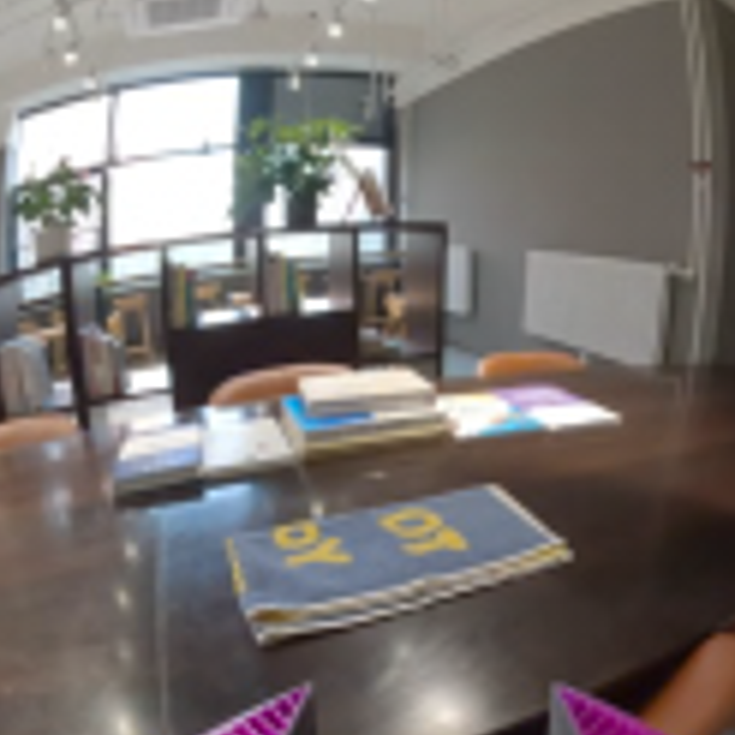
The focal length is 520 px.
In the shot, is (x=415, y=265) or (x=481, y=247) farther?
(x=481, y=247)

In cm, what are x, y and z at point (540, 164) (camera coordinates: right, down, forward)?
(132.7, -172.8, 388.7)

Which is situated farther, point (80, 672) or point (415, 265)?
point (415, 265)

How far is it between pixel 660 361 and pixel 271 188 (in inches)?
95.79

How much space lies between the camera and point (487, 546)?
1.800 feet

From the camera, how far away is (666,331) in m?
2.845

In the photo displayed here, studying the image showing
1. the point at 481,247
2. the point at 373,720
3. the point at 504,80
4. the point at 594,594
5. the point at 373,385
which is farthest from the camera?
the point at 481,247

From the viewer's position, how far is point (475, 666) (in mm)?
386

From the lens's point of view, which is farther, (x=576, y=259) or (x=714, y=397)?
(x=576, y=259)

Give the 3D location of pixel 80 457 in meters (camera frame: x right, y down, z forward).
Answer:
(-0.574, 0.143, 0.917)

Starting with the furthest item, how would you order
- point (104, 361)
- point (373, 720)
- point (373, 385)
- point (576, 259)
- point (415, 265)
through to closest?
point (576, 259), point (415, 265), point (104, 361), point (373, 385), point (373, 720)

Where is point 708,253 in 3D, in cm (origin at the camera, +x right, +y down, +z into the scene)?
(183.2, -74.7, 242.5)

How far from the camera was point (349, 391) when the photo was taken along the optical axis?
929 mm

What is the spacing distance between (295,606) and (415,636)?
116mm

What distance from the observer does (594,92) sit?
3.155 metres

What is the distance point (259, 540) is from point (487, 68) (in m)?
5.080

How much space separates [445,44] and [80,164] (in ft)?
13.994

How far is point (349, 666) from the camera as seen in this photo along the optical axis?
39.6cm

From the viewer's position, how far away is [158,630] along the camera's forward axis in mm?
443

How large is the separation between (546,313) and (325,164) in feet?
8.490

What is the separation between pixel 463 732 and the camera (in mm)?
317

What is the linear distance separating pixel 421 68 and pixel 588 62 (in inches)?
110.01

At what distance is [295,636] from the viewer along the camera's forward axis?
0.437 meters
